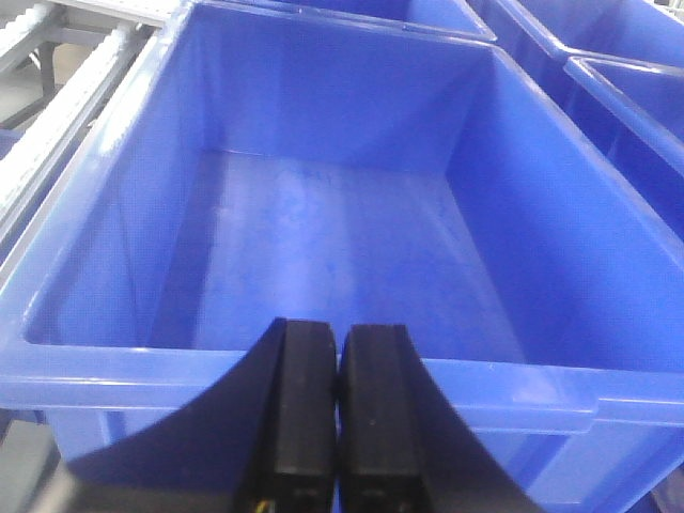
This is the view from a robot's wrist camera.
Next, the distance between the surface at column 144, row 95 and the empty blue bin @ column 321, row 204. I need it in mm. About 259 mm
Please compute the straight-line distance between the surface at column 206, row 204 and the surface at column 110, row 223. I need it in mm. About 262 mm
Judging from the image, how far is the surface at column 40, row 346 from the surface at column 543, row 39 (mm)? About 668 mm
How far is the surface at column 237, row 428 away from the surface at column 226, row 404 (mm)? About 8 mm
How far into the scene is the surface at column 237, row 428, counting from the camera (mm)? About 75 mm
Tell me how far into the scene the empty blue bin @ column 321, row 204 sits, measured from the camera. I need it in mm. About 583 mm
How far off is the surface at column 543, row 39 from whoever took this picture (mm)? About 667 mm
